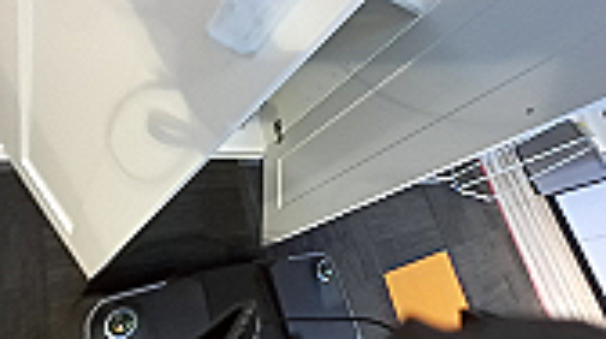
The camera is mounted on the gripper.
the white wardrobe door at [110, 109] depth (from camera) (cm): 38.9
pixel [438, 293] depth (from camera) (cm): 163.0
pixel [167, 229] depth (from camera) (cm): 100.6
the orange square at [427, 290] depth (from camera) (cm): 159.1
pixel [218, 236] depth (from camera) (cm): 109.5
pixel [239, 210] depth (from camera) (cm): 118.2
